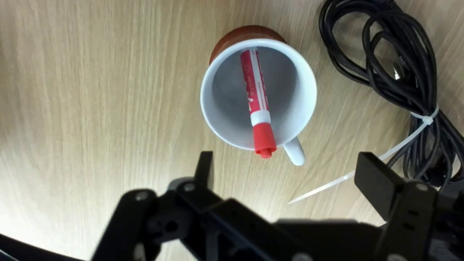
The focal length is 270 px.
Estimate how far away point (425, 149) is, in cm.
32.6
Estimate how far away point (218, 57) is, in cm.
19.3
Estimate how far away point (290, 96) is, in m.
0.25
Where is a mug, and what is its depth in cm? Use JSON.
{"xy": [289, 78], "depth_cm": 26.4}
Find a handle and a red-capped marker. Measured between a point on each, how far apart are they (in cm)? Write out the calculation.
Handle: pixel (295, 152), depth ≈ 23.8 cm
Red-capped marker: pixel (260, 115), depth ≈ 22.4 cm
Offset across the image ≈ 4.6 cm
Depth offset = 23.8 - 22.4 = 1.4 cm
Straight-line distance = √(offset across the image² + depth offset²) = √(4.6² + 1.4²) = 4.8 cm
